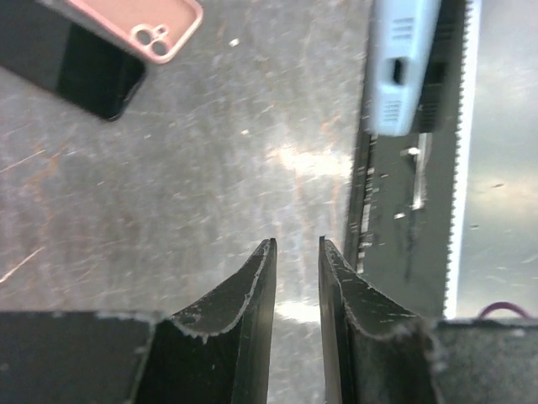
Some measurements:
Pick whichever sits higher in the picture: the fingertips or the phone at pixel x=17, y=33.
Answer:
The phone at pixel x=17, y=33.
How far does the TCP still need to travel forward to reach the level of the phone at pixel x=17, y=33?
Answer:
Approx. 25.3cm.
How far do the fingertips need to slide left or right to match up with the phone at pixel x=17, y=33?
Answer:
26.0cm to the left.
